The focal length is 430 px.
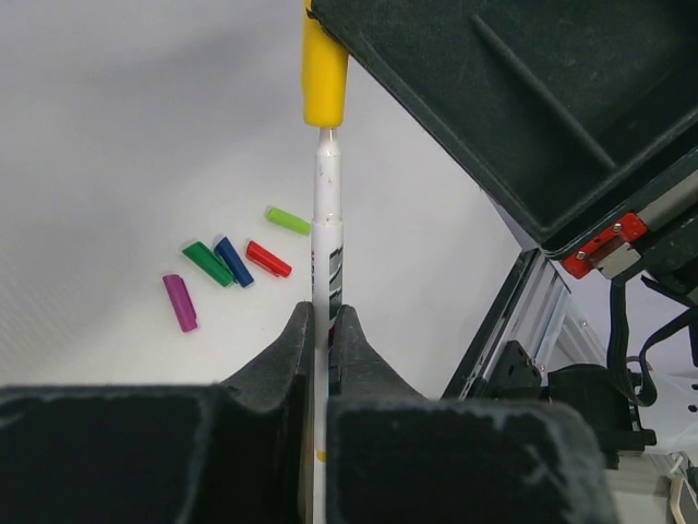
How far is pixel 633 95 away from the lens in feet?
0.32

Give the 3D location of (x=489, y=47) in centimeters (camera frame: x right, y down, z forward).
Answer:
(3.1, -4.8, 9.4)

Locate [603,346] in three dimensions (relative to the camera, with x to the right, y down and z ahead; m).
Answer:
(0.420, 0.134, 0.694)

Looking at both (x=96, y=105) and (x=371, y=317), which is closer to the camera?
(x=96, y=105)

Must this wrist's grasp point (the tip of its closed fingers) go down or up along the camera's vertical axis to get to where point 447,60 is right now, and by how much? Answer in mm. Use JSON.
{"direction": "up", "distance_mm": 65}

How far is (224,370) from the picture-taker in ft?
1.02

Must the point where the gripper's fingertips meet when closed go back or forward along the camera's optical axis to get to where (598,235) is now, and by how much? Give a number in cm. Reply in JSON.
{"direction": "back", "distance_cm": 4.8}

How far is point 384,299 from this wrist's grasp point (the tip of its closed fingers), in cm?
28.3

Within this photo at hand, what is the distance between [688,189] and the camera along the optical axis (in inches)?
3.72

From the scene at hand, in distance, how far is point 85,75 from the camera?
1.029 feet

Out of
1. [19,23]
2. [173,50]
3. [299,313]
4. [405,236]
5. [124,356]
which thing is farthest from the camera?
[405,236]

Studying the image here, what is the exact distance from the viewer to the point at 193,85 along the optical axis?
0.37m

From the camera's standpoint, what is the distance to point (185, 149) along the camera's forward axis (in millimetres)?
345

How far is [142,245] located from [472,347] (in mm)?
364

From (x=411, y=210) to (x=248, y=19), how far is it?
265 millimetres

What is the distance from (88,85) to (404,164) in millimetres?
329

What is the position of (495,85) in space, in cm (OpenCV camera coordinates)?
(3.4, -4.1, 9.7)

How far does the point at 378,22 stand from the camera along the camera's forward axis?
0.308ft

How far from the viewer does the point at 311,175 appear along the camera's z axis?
41.9cm

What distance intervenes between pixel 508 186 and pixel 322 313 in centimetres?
6.6

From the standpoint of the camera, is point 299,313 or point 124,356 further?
point 124,356

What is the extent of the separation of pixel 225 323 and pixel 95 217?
0.12 m

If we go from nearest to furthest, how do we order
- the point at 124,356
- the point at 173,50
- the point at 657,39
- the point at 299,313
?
the point at 657,39 < the point at 299,313 < the point at 124,356 < the point at 173,50

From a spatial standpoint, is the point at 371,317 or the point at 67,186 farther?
the point at 371,317

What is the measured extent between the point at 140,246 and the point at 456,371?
0.34m

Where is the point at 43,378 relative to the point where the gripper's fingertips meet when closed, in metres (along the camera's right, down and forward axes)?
(-0.178, 0.047, 0.096)

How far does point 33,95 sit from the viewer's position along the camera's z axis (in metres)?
0.29
